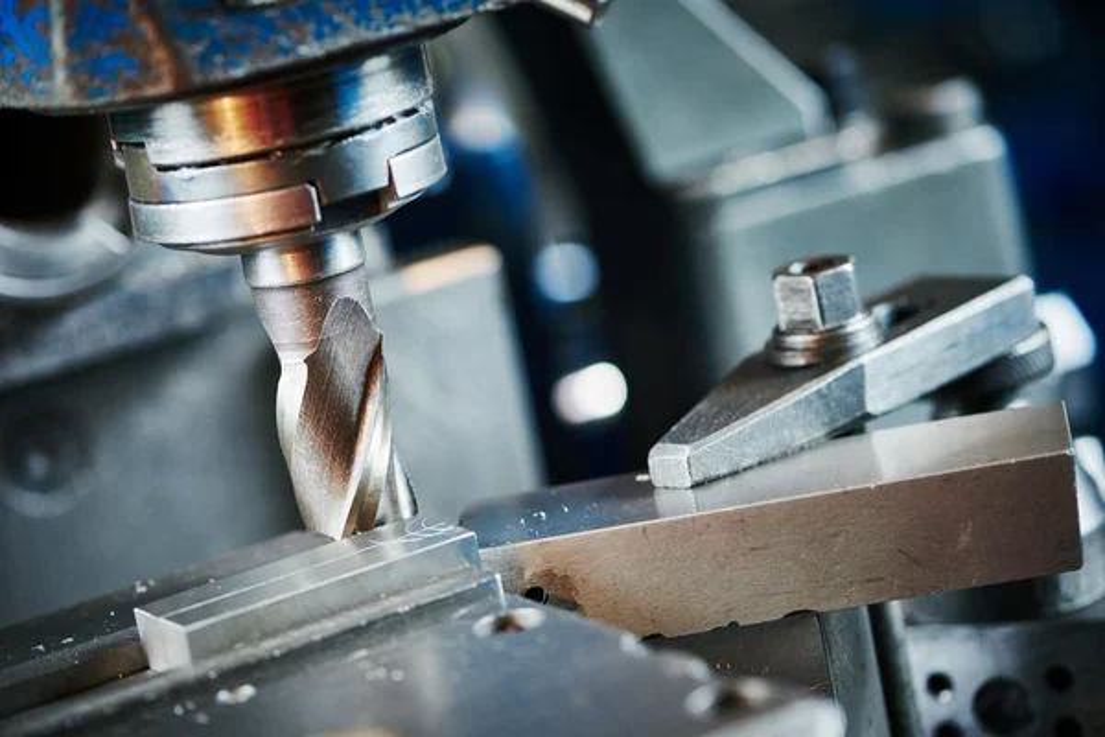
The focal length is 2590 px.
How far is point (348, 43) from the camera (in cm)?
50.1
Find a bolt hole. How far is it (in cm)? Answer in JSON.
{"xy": [728, 699], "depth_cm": 45.9}
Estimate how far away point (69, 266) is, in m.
0.80
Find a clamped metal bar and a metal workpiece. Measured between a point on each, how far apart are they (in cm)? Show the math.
Clamped metal bar: at (840, 367), depth ≈ 58.6 cm
Metal workpiece: at (805, 527), depth ≈ 54.6 cm
Difference in the image plane ≈ 3.6 cm
Depth difference = 58.6 - 54.6 = 4.0 cm
Straight-line distance = sqrt(difference in the image plane^2 + depth difference^2) = sqrt(3.6^2 + 4.0^2) = 5.4 cm
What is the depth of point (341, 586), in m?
0.53
